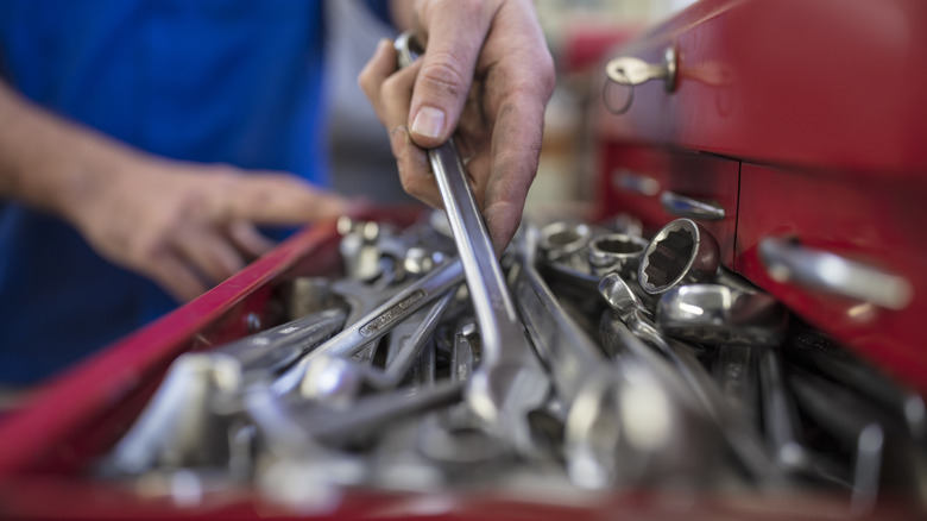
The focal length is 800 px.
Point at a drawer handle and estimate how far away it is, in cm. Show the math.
Location: (833, 274)
Opposite edges: (760, 251), (912, 296)
Size in the image = sqrt((912 - 760)^2 + (296 - 251)^2) = 159 px
True size: about 7.0 cm
Distance from the camera = focal length * true size / size in the image = 800 * 7.0 / 159 = 35.2 cm
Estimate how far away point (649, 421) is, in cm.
32.1
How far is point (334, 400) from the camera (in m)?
0.353
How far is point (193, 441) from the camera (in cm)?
34.1
